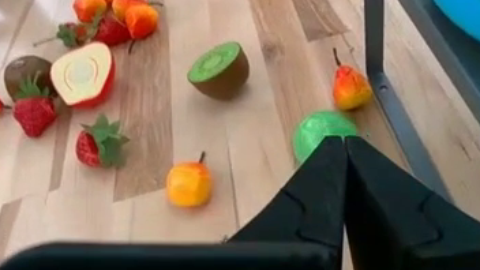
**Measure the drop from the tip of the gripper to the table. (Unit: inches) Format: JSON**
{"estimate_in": 7.2}

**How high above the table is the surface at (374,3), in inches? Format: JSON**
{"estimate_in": 3.0}

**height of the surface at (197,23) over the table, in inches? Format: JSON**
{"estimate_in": 0.0}

